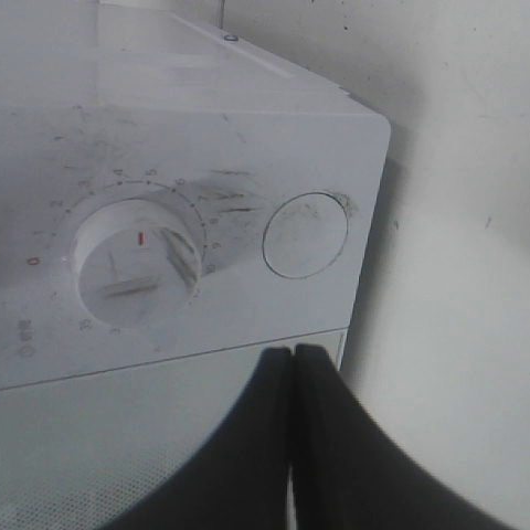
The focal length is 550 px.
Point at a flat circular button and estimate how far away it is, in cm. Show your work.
Position in the image: (306, 236)
Opposite edges: (272, 269), (338, 203)
Span in pixels = sqrt((338 - 272)^2 + (269 - 203)^2) = 93 px
Actual span: about 3.5 cm
Distance = focal length * actual span / span in pixels = 550 * 3.5 / 93 = 20.7 cm
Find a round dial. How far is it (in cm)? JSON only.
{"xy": [136, 260], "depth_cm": 16.1}
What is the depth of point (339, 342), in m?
0.24
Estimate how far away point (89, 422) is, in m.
0.20
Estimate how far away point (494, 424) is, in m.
0.19
